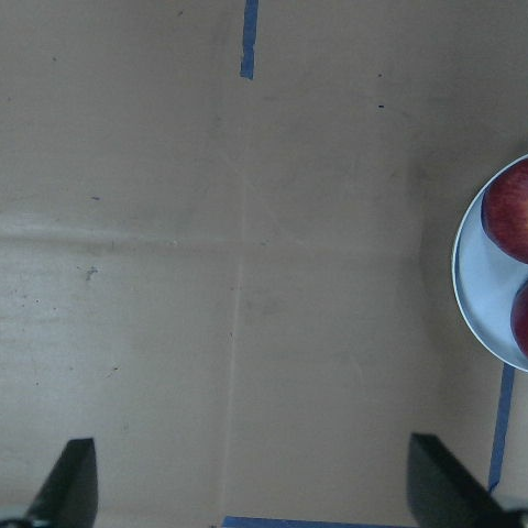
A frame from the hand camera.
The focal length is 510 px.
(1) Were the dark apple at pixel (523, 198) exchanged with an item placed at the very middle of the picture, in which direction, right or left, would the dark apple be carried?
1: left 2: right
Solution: 1
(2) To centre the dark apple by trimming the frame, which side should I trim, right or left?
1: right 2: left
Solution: 2
